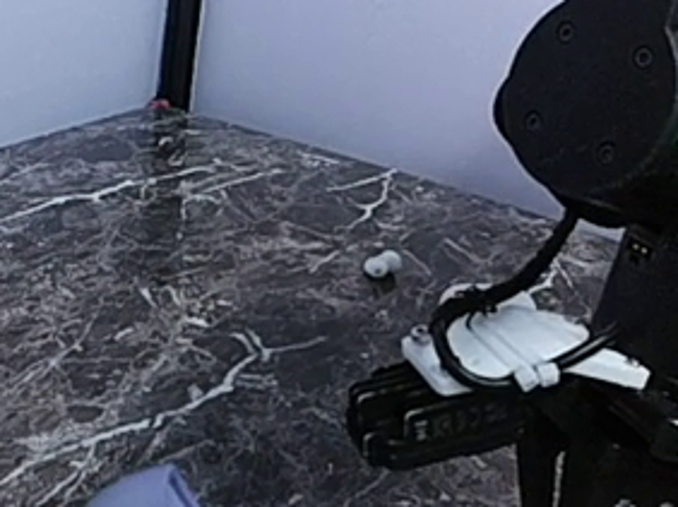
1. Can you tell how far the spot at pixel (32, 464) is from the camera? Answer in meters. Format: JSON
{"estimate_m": 0.338}
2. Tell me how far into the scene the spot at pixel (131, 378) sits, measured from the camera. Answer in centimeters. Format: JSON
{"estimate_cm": 41.6}
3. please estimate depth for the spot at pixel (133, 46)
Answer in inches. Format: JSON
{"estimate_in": 35.6}
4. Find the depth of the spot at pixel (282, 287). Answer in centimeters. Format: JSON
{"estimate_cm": 54.2}
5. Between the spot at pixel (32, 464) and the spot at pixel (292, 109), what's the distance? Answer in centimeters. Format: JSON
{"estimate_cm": 66.6}
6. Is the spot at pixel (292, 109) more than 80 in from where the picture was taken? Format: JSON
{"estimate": false}
